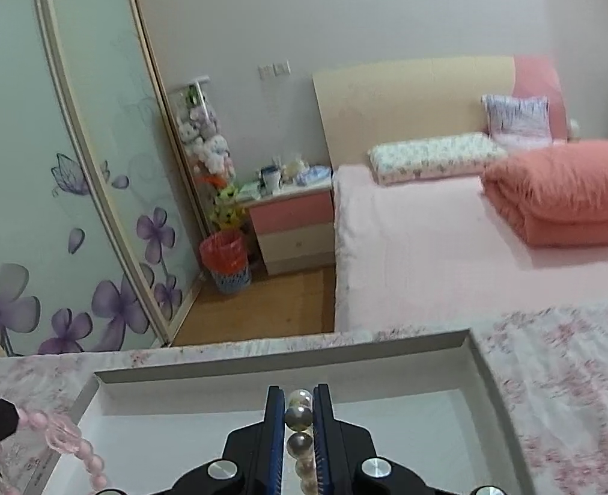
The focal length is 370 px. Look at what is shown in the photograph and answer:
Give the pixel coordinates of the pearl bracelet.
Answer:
[303, 458]

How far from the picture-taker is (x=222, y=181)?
6.705 ft

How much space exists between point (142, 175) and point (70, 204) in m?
0.55

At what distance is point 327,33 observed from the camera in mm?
1833

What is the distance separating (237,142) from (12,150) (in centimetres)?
134.7

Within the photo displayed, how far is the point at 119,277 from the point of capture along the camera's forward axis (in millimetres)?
1454

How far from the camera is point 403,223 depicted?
1.26 metres

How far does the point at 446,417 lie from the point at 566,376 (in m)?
0.10

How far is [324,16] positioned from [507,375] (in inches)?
82.29

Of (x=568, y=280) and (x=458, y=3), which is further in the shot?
(x=458, y=3)

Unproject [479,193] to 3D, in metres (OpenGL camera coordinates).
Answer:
(0.704, 0.238, -1.374)

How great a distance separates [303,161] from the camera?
2044 mm

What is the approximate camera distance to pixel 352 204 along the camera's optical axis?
1.53m

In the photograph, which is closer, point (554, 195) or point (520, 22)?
point (554, 195)

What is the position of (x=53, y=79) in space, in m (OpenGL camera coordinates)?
(-0.996, 0.729, -1.143)

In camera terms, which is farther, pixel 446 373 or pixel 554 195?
pixel 554 195

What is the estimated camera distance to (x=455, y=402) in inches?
8.71

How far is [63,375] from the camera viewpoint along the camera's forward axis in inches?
14.00
